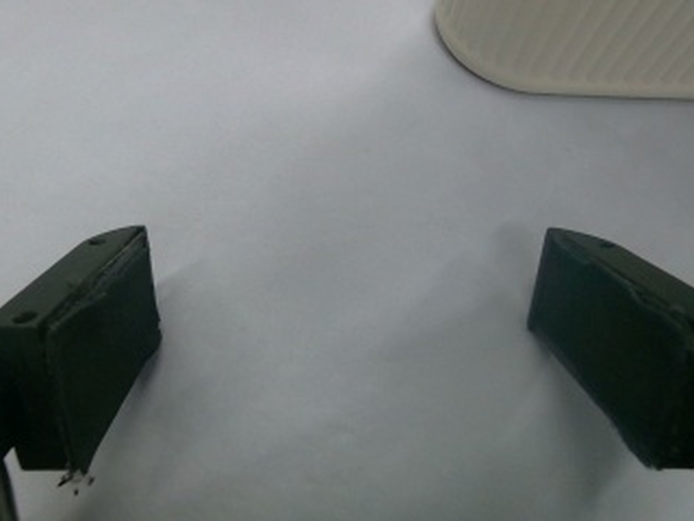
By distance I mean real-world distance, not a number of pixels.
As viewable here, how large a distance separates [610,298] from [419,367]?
0.116ft

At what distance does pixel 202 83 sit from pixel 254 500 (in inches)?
3.99

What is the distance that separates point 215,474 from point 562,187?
3.91 inches

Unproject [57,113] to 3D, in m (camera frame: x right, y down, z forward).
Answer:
(-0.073, -0.037, 0.113)

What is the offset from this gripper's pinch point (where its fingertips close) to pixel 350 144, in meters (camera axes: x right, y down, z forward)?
(-0.002, -0.035, 0.005)

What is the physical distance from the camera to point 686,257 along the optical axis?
11.0 cm

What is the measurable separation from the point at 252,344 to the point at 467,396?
0.043 meters

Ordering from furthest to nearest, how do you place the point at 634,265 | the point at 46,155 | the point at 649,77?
the point at 649,77, the point at 46,155, the point at 634,265

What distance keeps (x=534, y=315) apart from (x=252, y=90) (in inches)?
3.49

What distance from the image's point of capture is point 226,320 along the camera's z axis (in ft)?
0.310

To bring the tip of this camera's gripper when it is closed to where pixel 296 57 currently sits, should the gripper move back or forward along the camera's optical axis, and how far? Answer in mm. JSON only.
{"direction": "forward", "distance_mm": 23}

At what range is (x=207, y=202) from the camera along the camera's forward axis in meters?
0.105

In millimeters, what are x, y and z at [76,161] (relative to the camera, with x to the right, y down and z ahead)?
(-64, -23, 106)

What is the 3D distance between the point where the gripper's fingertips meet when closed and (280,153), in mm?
38

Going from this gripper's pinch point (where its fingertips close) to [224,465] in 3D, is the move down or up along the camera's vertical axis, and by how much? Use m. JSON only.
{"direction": "down", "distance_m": 0.031}

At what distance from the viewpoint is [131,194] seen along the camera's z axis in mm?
104

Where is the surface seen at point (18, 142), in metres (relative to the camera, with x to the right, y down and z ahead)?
(-0.080, -0.029, 0.107)

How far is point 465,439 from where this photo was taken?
89mm

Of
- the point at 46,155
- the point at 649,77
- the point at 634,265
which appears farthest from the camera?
the point at 649,77

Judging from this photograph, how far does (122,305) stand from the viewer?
7.7 cm

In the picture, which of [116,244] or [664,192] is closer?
[116,244]

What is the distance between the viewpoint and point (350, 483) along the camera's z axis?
8.4 cm

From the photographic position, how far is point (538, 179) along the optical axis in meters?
0.117

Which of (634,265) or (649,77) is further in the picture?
(649,77)

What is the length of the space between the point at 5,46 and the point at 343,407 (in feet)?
0.461

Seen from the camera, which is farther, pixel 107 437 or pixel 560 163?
pixel 560 163

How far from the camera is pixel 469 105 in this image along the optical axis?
13.1 cm
